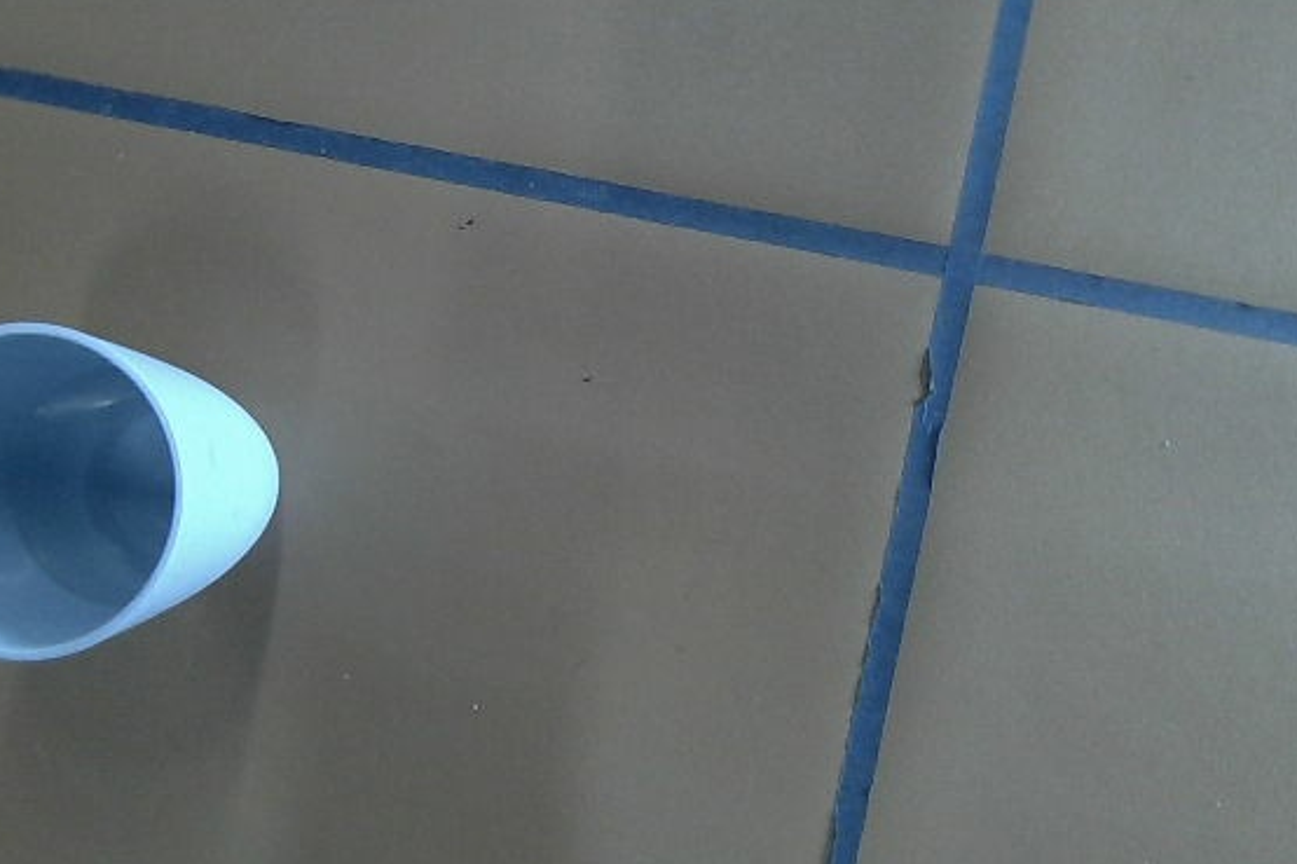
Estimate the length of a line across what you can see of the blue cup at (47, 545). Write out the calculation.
Real span ≈ 7.9 cm
Edges: (7, 658), (119, 344)
Span in the image = √((119 - 7)² + (658 - 344)²) = 333 px
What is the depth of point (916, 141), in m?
0.347
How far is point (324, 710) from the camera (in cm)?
35.3
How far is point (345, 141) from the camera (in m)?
0.359
